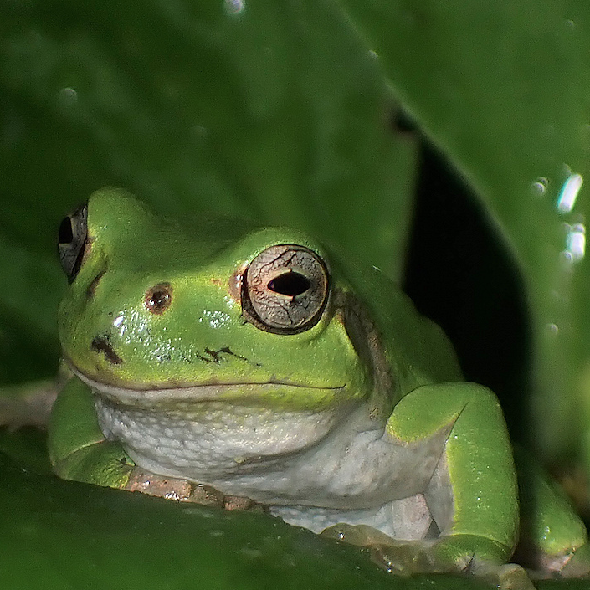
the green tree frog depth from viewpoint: 6.8 cm
